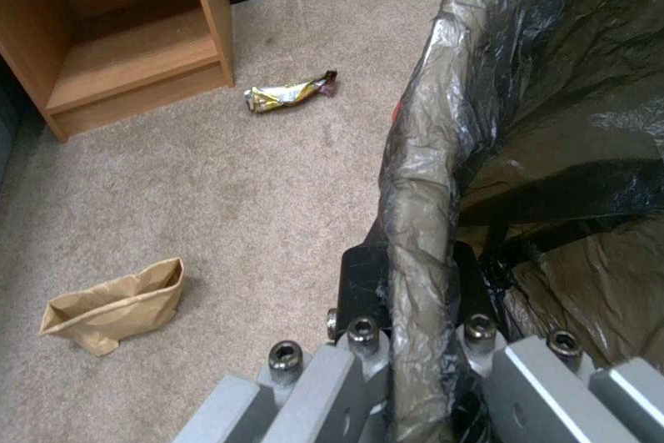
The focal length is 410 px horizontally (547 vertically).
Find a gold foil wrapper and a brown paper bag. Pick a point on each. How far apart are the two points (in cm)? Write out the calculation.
Gold foil wrapper: pixel (288, 92), depth ~ 92.3 cm
Brown paper bag: pixel (116, 305), depth ~ 62.7 cm
Gap across the image ~ 37.5 cm
Depth gap = 92.3 - 62.7 = 29.6 cm
Straight-line distance = sqrt(gap across the image**2 + depth gap**2) = sqrt(37.5**2 + 29.6**2) = 47.8 cm
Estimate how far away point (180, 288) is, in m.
0.648
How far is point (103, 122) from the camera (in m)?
0.976
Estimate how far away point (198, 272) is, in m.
0.722
